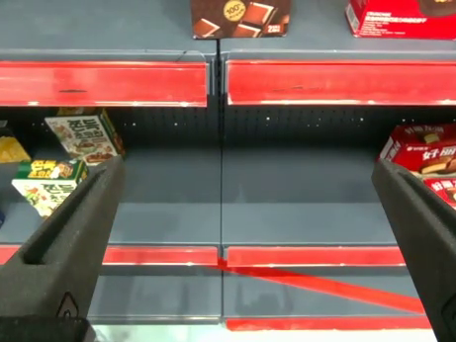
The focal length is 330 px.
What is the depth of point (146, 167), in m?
0.752
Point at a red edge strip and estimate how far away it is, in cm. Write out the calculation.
Pixel: (13, 83)
Opposite edges: (60, 62), (60, 105)
Size in the image = 105 - 62 = 43 px
Actual size ≈ 3.9 cm
Distance = focal length × actual size / size in the image = 330 × 3.9 / 43 = 29.9 cm
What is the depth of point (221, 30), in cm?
30.9
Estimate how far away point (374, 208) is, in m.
0.710
